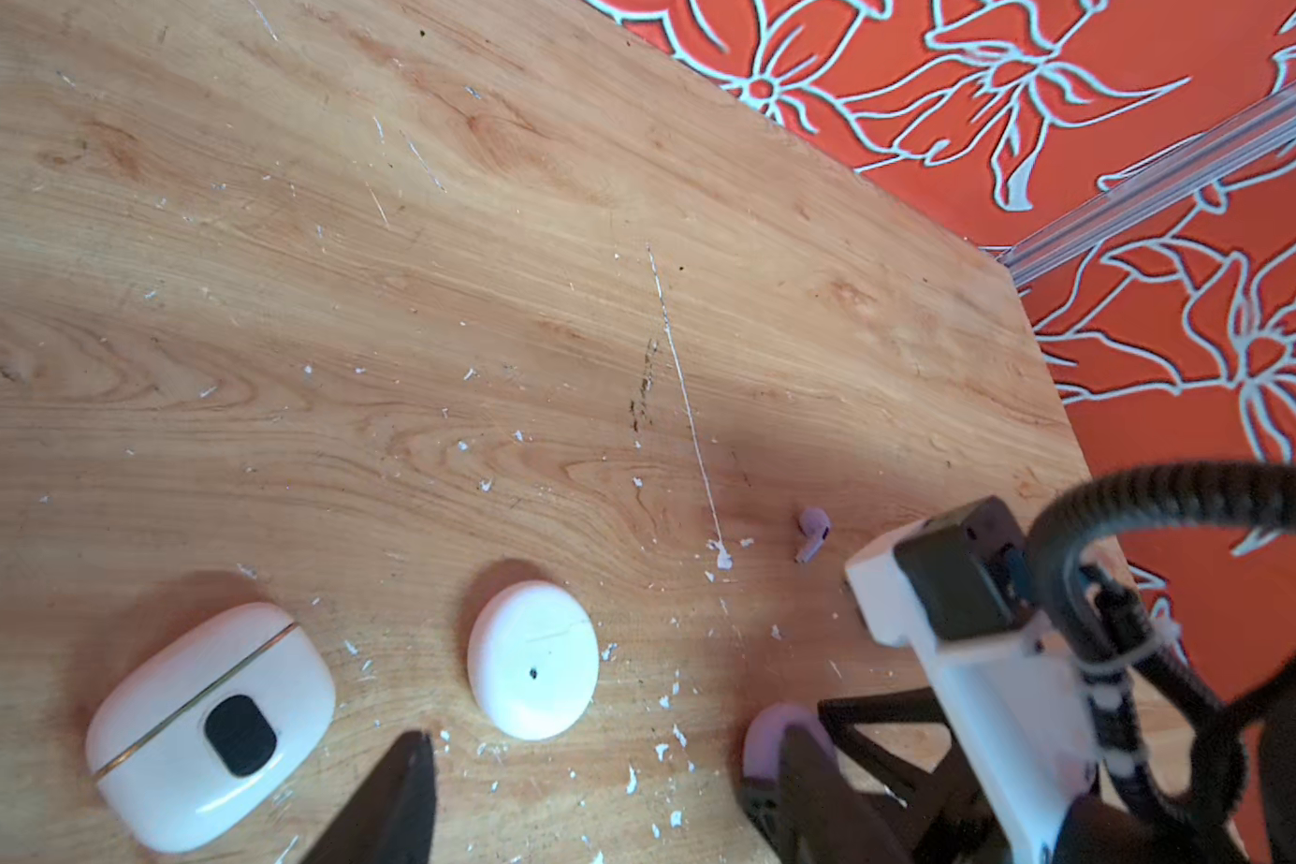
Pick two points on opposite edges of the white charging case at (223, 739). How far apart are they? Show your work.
True size ≈ 4.5 cm
Edge pixels: (155, 656), (268, 793)
Size in the image = √((268 - 155)² + (793 - 656)²) = 178 px
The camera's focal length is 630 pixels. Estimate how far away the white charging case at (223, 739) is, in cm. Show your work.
Distance = focal length × true size / size in the image = 630 × 4.5 / 178 = 15.9 cm
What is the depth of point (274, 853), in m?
0.177
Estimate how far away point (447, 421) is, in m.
0.259
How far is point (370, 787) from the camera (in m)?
0.077
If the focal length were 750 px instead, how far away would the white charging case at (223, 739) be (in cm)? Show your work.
Distance = focal length × true size / size in the image = 750 × 4.5 / 178 = 19.0 cm
